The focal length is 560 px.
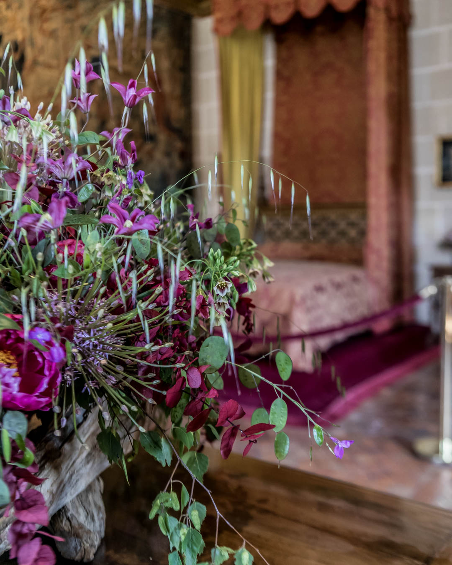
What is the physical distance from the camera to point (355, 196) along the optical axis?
6320 mm

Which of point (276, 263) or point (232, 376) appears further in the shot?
point (276, 263)

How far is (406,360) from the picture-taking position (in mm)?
4918

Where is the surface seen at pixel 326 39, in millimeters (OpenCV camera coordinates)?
(1134, -2734, 6324)

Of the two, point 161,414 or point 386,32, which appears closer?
point 161,414

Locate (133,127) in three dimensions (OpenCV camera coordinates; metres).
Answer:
(-1.12, -1.87, 6.77)

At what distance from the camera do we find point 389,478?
3080mm

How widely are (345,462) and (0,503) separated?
9.75 ft

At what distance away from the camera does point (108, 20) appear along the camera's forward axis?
4309mm

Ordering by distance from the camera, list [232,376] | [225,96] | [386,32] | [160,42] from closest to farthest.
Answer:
[232,376] → [386,32] → [225,96] → [160,42]

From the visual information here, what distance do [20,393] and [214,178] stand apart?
371 millimetres

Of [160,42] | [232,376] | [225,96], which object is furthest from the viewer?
[160,42]

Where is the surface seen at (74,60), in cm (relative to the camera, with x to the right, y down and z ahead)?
(-23, -34, 86)

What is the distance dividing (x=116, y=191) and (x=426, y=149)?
18.9 ft

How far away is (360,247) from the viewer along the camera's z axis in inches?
250

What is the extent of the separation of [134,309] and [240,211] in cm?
362

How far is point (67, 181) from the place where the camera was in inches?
32.1

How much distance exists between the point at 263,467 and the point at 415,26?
5778 millimetres

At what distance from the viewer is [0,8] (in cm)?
456

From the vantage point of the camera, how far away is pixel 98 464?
0.97 meters

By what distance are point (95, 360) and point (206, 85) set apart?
25.1 feet

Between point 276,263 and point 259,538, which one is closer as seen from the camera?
point 259,538

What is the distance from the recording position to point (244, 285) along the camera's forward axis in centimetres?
101
